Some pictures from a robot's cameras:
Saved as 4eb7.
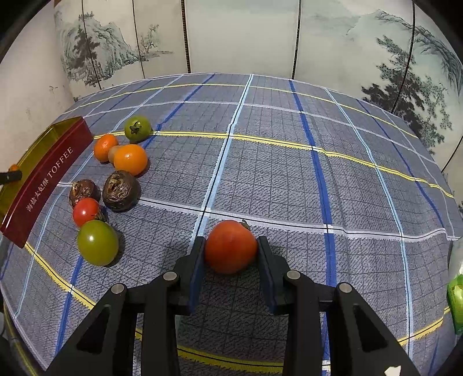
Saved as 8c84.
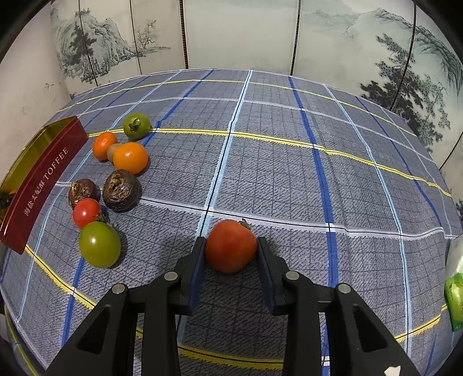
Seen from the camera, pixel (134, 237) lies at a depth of thirteen centimetres.
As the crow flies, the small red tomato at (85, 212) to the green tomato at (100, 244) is four centimetres.
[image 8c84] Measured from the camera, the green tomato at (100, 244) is nine centimetres away.
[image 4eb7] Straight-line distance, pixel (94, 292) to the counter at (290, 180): twenty-one centimetres.
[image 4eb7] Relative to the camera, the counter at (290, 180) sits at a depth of seventeen centimetres.
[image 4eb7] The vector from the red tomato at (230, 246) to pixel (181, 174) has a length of ten centimetres.
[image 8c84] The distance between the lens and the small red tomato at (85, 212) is eleven centimetres.
